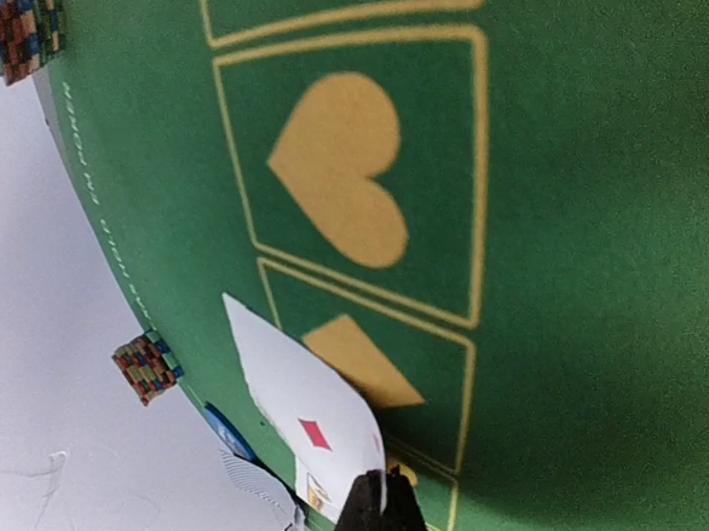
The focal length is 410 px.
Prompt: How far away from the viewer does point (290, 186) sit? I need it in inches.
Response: 2.9 inches

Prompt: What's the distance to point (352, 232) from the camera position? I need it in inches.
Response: 2.7 inches

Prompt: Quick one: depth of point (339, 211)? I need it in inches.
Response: 2.7 inches

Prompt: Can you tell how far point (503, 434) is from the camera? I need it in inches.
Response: 2.6 inches

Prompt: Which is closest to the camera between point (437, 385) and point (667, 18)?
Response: Point (667, 18)

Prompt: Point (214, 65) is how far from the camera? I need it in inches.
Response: 2.8 inches

